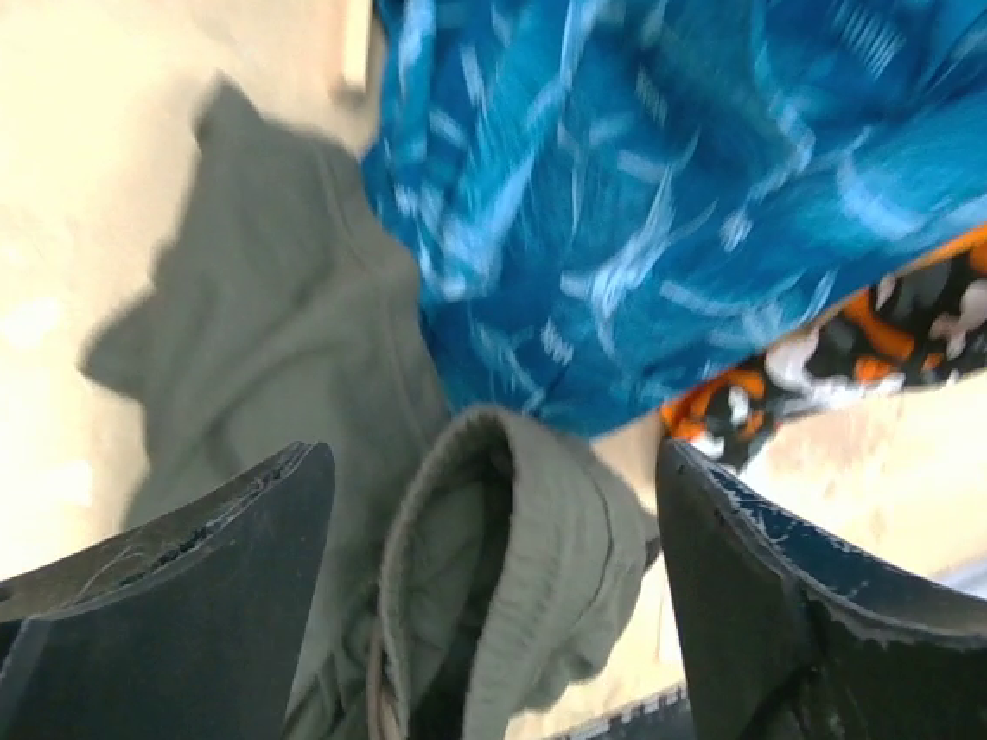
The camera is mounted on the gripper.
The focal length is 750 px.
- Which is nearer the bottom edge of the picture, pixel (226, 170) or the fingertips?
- the fingertips
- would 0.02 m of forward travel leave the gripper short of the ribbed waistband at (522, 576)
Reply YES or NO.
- YES
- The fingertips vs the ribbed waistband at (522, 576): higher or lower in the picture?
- higher
